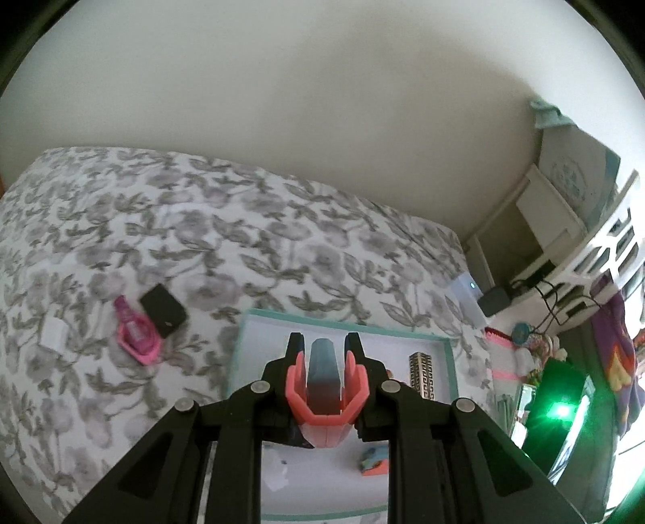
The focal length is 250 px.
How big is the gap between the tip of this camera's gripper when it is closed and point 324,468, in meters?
0.199

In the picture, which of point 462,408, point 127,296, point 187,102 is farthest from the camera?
point 187,102

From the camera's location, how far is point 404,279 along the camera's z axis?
410mm

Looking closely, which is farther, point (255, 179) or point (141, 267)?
point (255, 179)

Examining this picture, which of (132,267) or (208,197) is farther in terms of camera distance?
(208,197)

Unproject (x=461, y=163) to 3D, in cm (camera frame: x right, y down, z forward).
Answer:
(32.1, -26.0, 45.7)

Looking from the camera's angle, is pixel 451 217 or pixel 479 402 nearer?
pixel 479 402

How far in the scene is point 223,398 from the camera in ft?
0.764

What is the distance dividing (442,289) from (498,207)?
0.337m

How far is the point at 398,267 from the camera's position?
426mm

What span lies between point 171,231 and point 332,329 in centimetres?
27.6

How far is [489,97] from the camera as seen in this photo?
0.322m

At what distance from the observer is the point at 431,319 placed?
15.11 inches

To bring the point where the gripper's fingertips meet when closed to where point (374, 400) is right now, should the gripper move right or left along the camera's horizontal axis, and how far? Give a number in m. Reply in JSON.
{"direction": "right", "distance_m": 0.019}

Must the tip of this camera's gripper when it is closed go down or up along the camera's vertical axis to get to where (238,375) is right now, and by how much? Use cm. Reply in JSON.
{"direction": "down", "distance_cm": 7.6}

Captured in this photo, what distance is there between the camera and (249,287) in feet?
1.040

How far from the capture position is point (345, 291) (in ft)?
1.187

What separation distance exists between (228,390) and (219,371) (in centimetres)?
2.6

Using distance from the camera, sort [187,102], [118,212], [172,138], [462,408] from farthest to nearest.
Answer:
1. [172,138]
2. [187,102]
3. [118,212]
4. [462,408]

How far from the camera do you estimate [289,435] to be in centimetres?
6.9

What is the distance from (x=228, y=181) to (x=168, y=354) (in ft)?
1.056

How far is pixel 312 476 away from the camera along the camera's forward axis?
20.8 centimetres

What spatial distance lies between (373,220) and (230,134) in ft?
1.144

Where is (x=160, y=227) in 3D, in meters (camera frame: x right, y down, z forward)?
(-0.249, -0.077, 0.319)

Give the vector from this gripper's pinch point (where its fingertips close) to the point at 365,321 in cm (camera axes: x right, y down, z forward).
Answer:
(6.4, 2.8, 21.4)

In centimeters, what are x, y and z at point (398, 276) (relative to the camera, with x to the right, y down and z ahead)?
(13.1, 0.0, 40.7)

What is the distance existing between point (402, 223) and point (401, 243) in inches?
2.54
